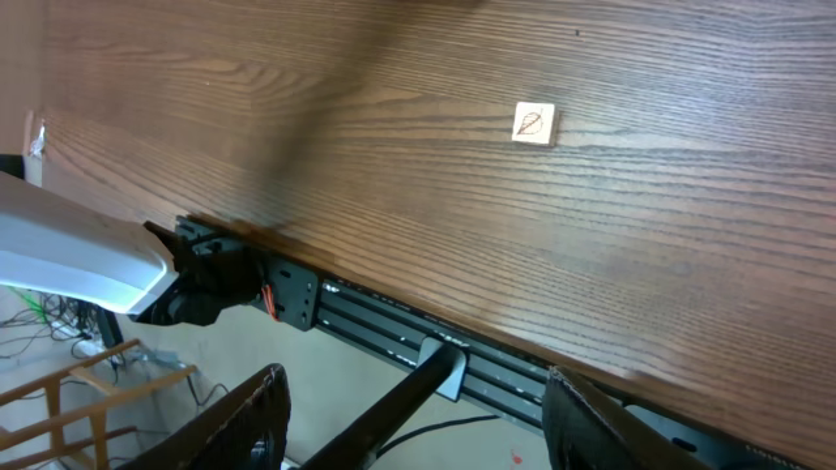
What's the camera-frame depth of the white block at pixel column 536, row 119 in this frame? Somewhere near 0.331 m.
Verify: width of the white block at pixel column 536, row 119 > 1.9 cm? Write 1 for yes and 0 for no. 1
